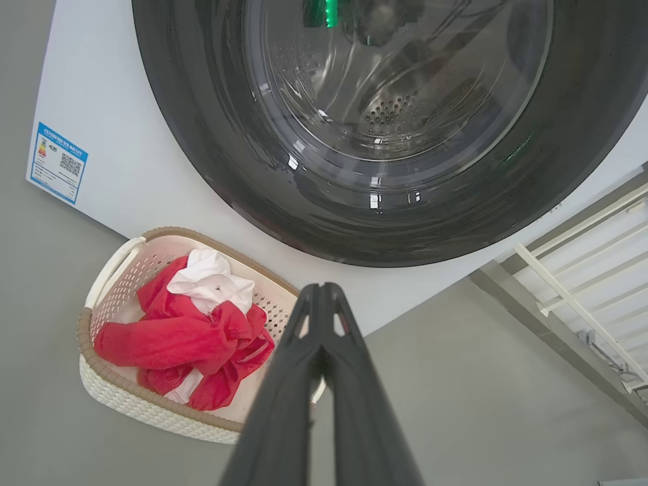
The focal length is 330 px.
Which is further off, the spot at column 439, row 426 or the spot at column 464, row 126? spot at column 439, row 426
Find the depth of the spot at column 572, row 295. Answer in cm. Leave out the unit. 155.3
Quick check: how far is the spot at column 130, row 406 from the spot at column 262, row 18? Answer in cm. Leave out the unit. 44.8
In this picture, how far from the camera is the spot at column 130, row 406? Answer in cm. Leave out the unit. 37.2
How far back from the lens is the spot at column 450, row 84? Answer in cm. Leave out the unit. 37.2
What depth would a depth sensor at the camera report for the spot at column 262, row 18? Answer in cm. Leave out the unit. 33.3
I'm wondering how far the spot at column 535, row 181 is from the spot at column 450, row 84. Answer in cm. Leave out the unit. 14.7
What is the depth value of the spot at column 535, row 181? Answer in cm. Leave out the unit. 36.9
